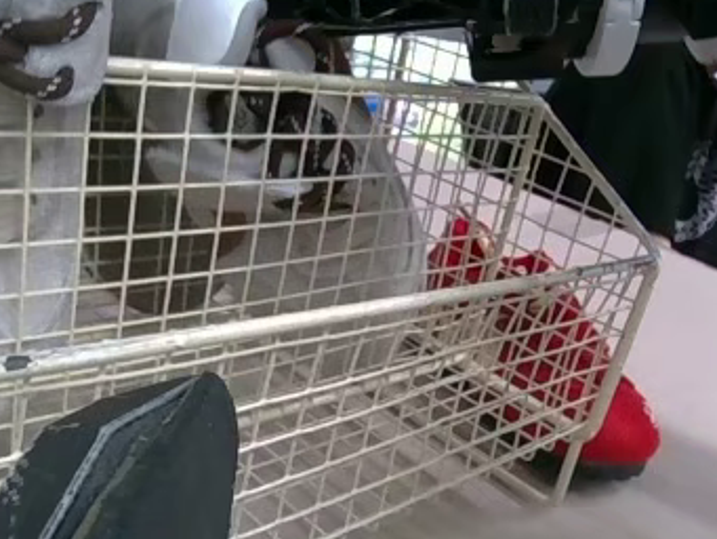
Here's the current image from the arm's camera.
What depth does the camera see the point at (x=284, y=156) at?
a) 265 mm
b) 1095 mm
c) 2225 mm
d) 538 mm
a
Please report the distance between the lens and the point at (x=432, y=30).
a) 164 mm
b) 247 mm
b
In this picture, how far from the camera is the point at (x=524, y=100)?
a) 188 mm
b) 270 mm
b
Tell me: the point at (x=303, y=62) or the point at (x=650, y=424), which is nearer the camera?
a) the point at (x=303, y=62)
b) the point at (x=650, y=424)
a
